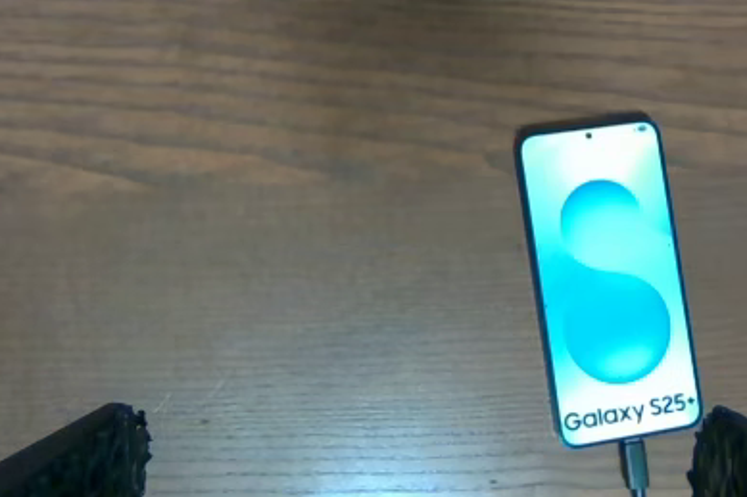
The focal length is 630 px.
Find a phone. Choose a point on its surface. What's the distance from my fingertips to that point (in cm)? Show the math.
Where the fingertips would meet: pixel (419, 442), depth ≈ 9.5 cm
Phone: pixel (594, 175), depth ≈ 31.2 cm
Forward = object depth − fingertip depth = 31.2 − 9.5 = 21.7 cm
Right of the fingertips ≈ 8.5 cm
Down from the fingertips ≈ -5.7 cm
Total distance = √(forward² + right² + down²) = √(21.7² + 8.5² + (-5.7)²) = 24.0 cm
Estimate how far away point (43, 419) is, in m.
0.286
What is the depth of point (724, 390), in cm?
32.3
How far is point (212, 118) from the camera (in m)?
0.303
